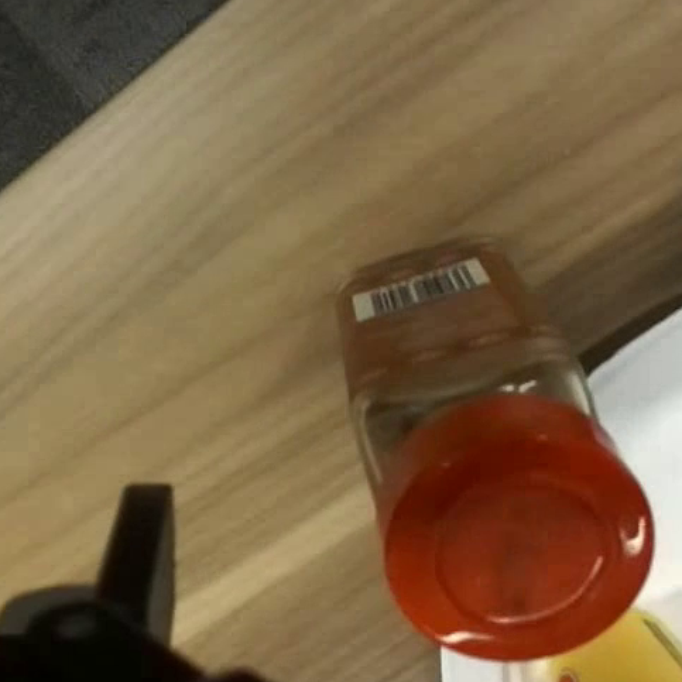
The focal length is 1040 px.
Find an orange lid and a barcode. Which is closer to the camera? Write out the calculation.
Orange lid: at (514, 509), depth ≈ 16.4 cm
Barcode: at (452, 278), depth ≈ 22.7 cm
Comparison: 16.4 < 22.7
Closer: orange lid
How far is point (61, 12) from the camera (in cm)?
124.5
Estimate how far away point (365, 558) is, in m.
0.293
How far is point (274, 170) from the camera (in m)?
0.251
